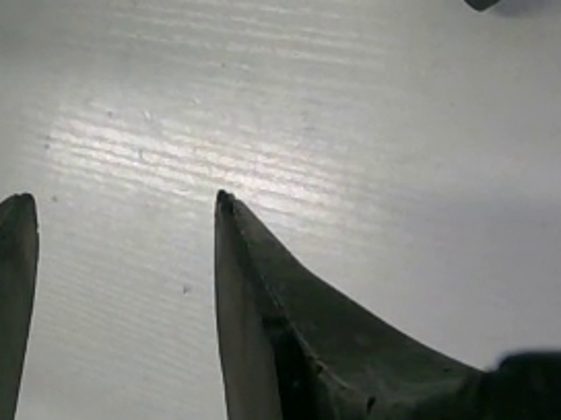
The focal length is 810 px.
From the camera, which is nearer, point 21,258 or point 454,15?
point 21,258

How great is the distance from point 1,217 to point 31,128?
173mm

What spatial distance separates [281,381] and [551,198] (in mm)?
184

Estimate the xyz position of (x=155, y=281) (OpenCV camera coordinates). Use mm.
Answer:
(-45, 25, 291)

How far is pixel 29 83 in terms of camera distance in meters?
0.288

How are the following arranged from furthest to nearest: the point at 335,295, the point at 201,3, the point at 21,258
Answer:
the point at 201,3, the point at 21,258, the point at 335,295

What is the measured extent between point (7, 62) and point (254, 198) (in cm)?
10.7

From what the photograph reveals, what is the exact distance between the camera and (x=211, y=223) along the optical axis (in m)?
0.278

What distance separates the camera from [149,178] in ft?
0.923

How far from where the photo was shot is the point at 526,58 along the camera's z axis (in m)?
0.233

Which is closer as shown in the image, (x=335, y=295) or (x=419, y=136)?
(x=335, y=295)

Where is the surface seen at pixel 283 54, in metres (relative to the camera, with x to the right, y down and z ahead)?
(0.001, -0.049, 0.255)

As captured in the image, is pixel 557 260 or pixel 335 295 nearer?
pixel 335 295

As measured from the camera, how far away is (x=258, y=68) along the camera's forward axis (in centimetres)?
25.8

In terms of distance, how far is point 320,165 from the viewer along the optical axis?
26.0cm

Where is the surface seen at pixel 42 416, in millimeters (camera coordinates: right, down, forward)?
(-96, 83, 325)

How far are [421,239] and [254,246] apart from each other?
14.5 centimetres

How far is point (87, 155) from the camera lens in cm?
28.7

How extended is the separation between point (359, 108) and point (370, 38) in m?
0.021

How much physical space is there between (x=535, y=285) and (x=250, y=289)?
0.545 feet

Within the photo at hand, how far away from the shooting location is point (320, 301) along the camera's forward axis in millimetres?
99

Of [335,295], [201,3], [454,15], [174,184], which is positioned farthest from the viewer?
[174,184]

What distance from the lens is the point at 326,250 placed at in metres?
0.267
